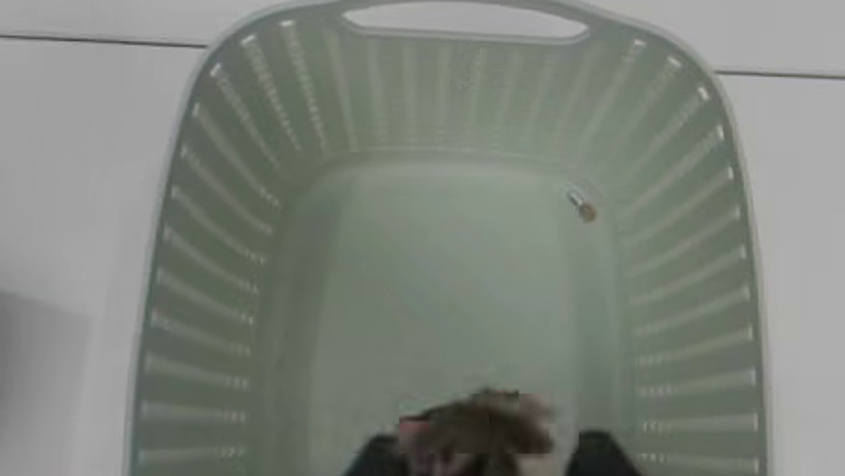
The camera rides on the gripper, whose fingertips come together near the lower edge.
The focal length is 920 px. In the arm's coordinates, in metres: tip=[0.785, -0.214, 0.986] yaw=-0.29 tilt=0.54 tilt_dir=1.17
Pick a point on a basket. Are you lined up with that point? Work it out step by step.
Basket: at (416, 214)
Going straight down, the gripper lands at: (434, 402)
Gap right in the picture: about -0.006 m
Gap up in the picture: about 0.067 m
Picture right, in the arm's axes = (cos(yaw), sin(yaw)) = (cos(-0.29), sin(-0.29)) = (0.958, -0.286)
Picture up, in the arm's axes = (-sin(yaw), cos(yaw)) = (0.286, 0.958)
Move = gap right * picture right + gap up * picture up = -0.006 * (0.958, -0.286) + 0.067 * (0.286, 0.958) = (0.013, 0.066) m
Target = tip + move = (0.785, -0.214) + (0.013, 0.066) = (0.798, -0.148) m
Length of the move = sqrt(0.013^2 + 0.066^2) = 0.067 m
Lined up (within 0.02 m)? 0.067 >= 0.02, so no
